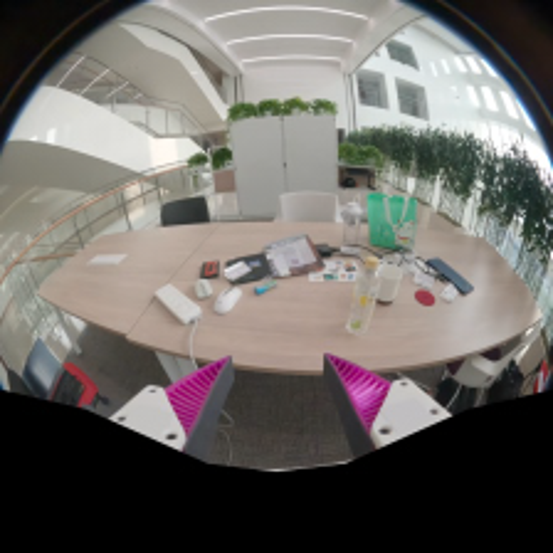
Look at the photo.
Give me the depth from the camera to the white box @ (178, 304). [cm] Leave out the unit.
66.4
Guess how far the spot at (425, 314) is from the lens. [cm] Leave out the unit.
58.1
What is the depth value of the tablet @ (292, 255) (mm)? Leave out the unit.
910
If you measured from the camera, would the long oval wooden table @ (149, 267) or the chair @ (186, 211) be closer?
long oval wooden table
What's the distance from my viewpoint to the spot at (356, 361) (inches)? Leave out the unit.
19.1
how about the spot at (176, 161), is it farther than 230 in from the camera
no
